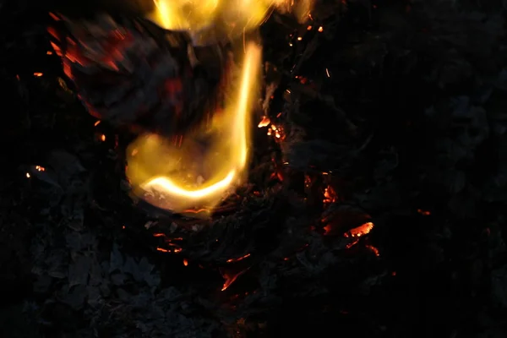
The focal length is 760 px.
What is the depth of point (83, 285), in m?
0.467
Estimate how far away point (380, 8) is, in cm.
44.5
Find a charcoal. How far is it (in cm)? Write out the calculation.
Position in the image: (137, 72)
Opposite edges: (54, 41), (213, 100)
Apparent size = √((213 - 54)² + (100 - 41)²) = 170 px
True size ≈ 10.0 cm
Depth = focal length × true size / apparent size = 760 × 10.0 / 170 = 44.7 cm
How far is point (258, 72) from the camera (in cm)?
45.7
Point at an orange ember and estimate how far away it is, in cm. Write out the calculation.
Position in the image: (360, 230)
Opposite edges: (345, 236), (373, 225)
Apparent size = √((373 - 345)² + (236 - 225)²) = 30 px
True size ≈ 1.8 cm
Depth = focal length × true size / apparent size = 760 × 1.8 / 30 = 45.6 cm
